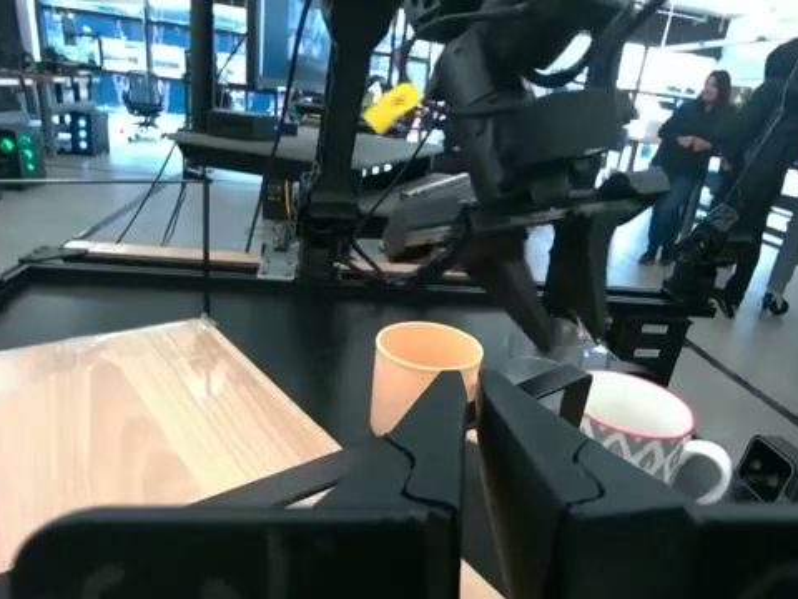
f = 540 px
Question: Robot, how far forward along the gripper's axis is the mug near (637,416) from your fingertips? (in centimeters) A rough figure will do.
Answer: Close to 19 centimeters.

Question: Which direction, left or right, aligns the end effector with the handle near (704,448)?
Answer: Right, that's it.

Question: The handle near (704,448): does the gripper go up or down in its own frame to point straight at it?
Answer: It's down.

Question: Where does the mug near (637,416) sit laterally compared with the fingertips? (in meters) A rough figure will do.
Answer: Close to 0.12 meters right.

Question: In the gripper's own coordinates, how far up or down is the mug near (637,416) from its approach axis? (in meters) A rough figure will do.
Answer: Shift 0.12 meters down.

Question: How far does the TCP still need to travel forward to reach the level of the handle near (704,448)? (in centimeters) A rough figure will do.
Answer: Close to 18 centimeters.

